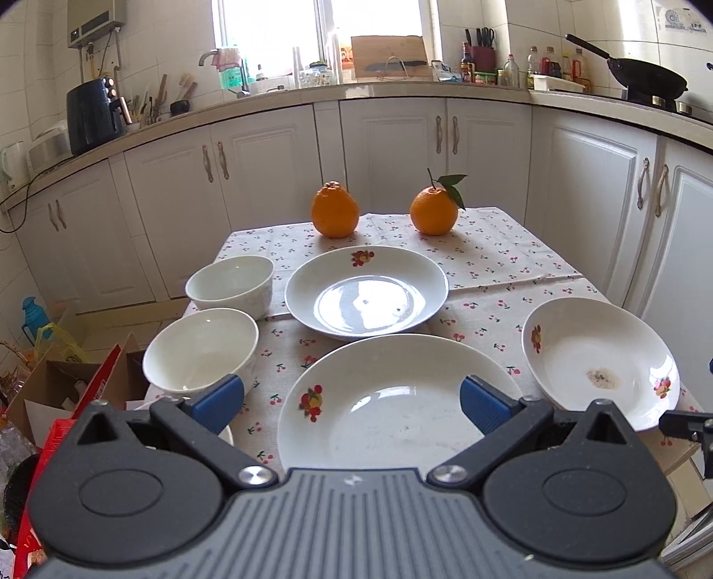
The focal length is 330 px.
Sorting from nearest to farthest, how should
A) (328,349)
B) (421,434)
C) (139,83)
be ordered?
(421,434), (328,349), (139,83)

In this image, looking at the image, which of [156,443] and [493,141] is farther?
[493,141]

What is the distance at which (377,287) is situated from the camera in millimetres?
416

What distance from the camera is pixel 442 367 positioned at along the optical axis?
27.6 centimetres

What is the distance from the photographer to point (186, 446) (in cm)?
6.9

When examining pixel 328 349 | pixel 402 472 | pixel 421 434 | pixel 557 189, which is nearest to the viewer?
pixel 402 472

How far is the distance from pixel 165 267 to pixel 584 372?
1439 mm

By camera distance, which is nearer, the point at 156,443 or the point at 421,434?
the point at 156,443

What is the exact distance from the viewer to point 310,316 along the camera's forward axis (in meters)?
0.365

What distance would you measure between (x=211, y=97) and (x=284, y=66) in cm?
38.4

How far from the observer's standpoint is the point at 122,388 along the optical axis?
62.1 centimetres

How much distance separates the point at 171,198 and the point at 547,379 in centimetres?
129.4

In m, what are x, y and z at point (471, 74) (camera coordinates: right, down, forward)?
(0.567, -1.075, 1.241)

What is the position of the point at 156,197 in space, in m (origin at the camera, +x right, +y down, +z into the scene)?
(-0.761, -0.396, 1.085)

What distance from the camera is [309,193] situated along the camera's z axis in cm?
116.6

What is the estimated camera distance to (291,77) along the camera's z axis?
4.210 ft

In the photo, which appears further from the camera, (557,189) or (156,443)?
(557,189)

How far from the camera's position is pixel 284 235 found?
592 millimetres

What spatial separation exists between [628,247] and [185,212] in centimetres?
151.7

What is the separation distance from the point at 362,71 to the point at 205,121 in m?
0.774

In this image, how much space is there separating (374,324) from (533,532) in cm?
31.8

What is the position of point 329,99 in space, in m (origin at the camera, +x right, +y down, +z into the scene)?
(-0.075, -0.656, 0.948)

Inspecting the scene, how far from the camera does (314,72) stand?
122.4 centimetres
